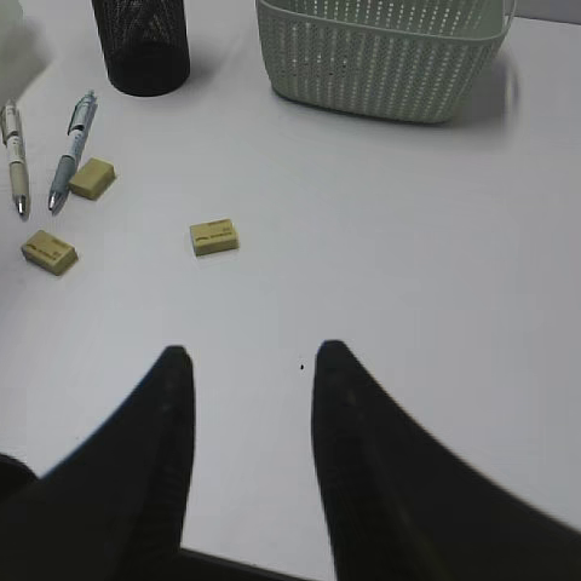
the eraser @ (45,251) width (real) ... 22 millimeters
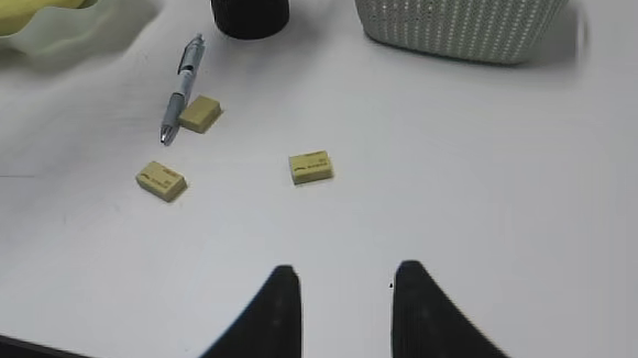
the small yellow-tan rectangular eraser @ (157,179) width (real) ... 22 millimeters
